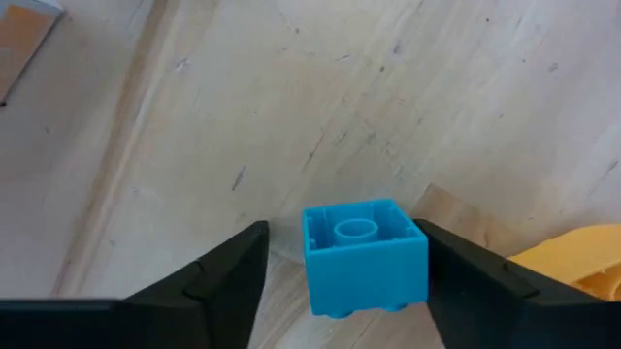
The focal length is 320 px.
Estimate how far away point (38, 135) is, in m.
0.098
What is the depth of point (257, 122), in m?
0.101
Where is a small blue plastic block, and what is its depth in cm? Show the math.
Position in the image: (365, 242)
Edges: (305, 265), (427, 250)
Size in pixels = √((427 − 305)² + (265 − 250)²) = 123 px
Real size ≈ 3.0 cm
Distance from the camera = focal length × real size / size in pixels = 320 × 3.0 / 123 = 7.8 cm
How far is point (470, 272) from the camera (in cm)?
7.2
